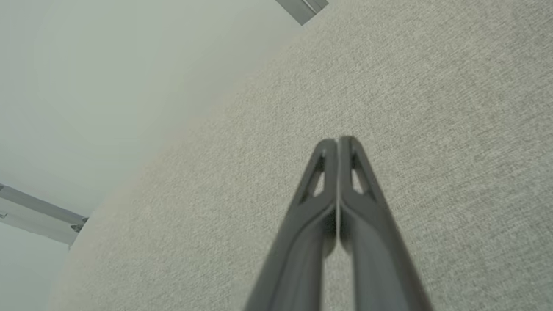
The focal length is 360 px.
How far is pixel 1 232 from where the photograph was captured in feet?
3.814

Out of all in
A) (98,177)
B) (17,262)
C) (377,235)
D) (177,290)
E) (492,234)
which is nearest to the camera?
(377,235)

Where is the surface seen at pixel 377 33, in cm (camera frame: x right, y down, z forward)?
(8.1, -9.9, 27.8)

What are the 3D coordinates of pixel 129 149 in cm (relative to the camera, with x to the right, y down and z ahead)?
(-38.9, -1.8, 102.9)

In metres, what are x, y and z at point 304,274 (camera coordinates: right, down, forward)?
(0.005, 0.021, 0.067)

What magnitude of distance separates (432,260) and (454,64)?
0.375 feet

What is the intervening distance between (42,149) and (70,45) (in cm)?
37.5

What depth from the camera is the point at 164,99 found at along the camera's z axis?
893mm

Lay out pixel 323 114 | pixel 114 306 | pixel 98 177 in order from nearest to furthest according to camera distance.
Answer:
pixel 323 114, pixel 114 306, pixel 98 177

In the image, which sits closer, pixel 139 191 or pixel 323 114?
pixel 323 114

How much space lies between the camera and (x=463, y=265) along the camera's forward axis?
0.512 ft

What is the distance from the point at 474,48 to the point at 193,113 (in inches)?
31.09

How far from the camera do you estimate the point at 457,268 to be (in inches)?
6.17

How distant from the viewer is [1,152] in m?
1.049

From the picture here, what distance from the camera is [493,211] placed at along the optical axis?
6.07 inches

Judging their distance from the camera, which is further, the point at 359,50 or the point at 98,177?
the point at 98,177

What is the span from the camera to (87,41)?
78.4 centimetres

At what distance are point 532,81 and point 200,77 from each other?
0.753 meters

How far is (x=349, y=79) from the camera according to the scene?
27.4cm

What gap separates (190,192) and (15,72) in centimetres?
71.1

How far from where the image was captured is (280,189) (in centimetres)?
27.1

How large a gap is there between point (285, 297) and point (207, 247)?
0.847ft

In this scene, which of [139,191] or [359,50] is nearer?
[359,50]
